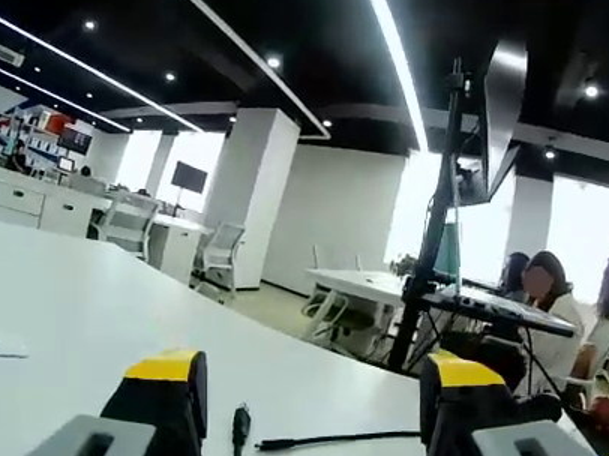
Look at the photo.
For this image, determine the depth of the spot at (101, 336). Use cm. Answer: 31.0 cm.
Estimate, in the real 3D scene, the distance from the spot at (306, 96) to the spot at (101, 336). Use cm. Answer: 429.0 cm.
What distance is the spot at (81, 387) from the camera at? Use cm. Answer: 20.2 cm.
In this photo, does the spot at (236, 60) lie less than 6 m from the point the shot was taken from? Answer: Yes.
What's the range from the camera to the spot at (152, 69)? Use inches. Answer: 155.7 in.
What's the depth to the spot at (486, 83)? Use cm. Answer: 36.8 cm.
